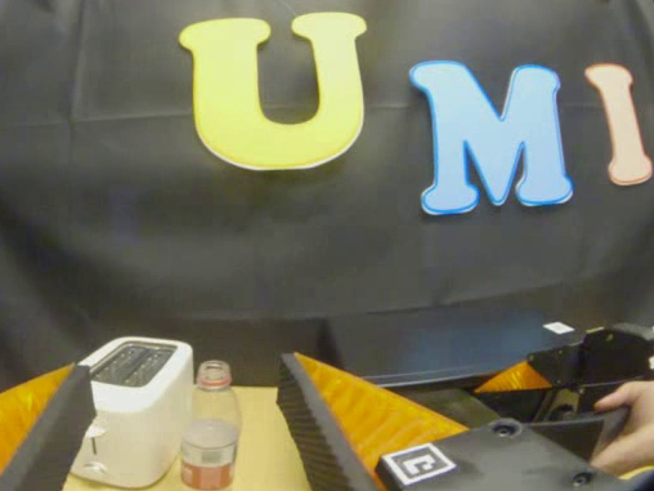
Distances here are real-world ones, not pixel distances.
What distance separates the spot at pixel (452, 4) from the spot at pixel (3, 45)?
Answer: 39.1in.
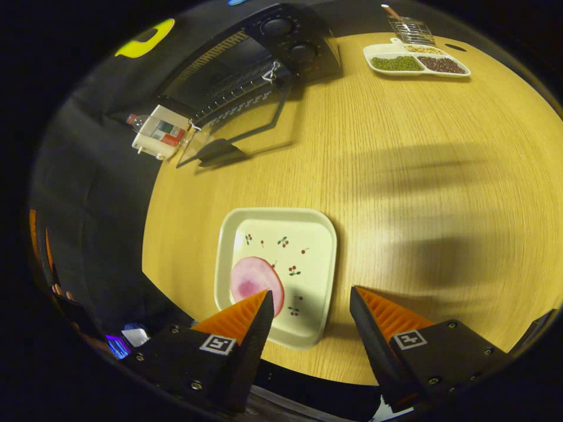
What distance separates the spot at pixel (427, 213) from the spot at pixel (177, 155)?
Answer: 24.1in.
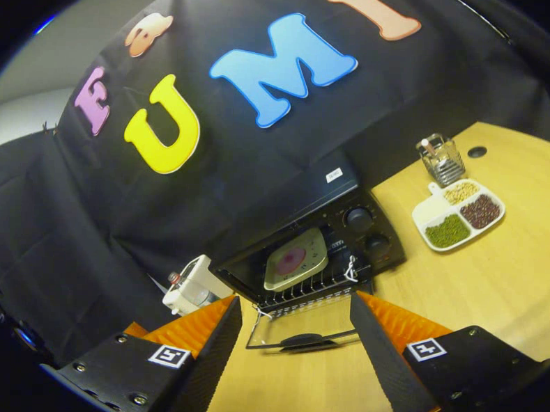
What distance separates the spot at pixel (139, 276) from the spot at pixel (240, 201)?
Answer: 27.3in.
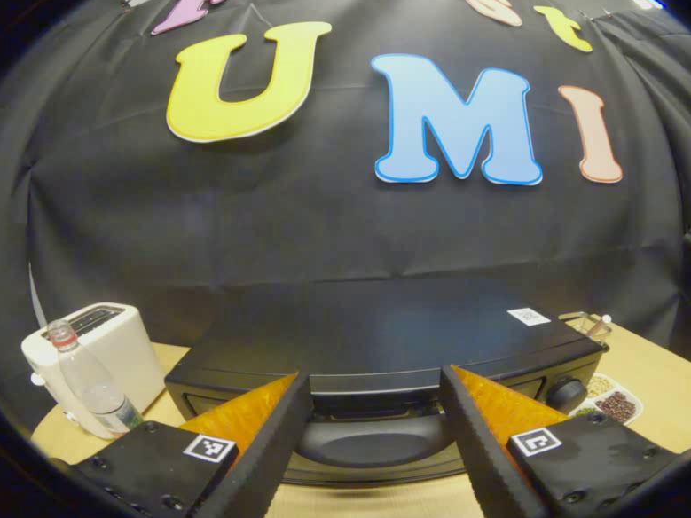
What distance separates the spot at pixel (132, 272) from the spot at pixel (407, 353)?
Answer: 22.6in.
